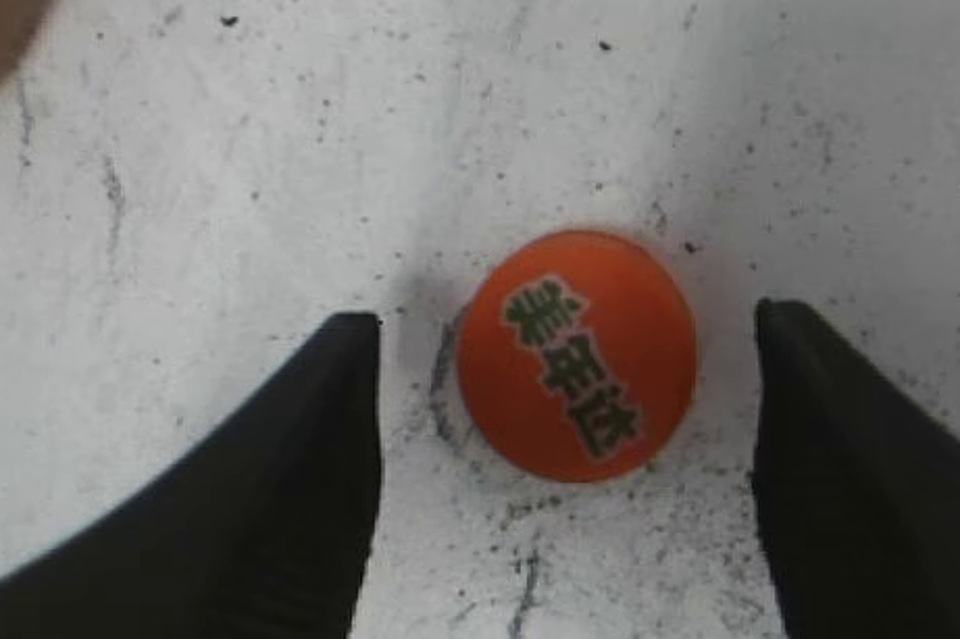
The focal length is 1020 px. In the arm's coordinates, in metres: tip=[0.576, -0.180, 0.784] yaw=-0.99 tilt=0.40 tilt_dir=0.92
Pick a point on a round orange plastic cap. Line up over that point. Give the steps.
Round orange plastic cap: at (579, 342)
Where the gripper would land: (567, 392)
Offset right in the picture ~ 0.002 m
Offset up in the picture ~ 0.006 m
Picture right, in the arm's axes = (cos(yaw), sin(yaw)) = (cos(-0.99), sin(-0.99)) = (0.549, -0.836)
Picture up, in the arm's axes = (-sin(yaw), cos(yaw)) = (0.836, 0.549)
Move = offset right * picture right + offset up * picture up = 0.002 * (0.549, -0.836) + 0.006 * (0.836, 0.549) = (0.006, 0.002) m
New position = tip + move = (0.576, -0.180) + (0.006, 0.002) = (0.582, -0.178) m
Distance to move = sqrt(0.006**2 + 0.002**2) = 0.006 m
Already lined up (within 0.02 m)? 0.006 < 0.02, so yes
